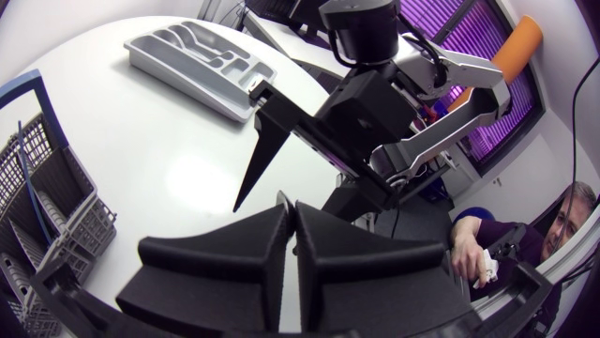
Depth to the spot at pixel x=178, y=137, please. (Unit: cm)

33.9

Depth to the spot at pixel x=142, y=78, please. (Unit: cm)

36.8

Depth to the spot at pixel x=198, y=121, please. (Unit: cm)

38.4

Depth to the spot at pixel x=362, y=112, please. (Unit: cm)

12.5

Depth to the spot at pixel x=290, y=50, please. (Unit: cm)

92.3

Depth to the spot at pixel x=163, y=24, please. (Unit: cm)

54.4

